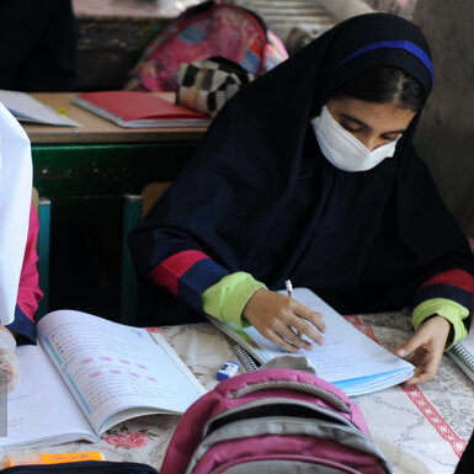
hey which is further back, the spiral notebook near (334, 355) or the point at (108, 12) The point at (108, 12)
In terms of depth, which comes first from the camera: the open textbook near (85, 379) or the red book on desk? The open textbook
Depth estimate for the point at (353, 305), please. 2.14 m
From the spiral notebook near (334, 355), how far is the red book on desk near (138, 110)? 0.80 m
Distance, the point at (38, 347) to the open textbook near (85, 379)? 0.14 m
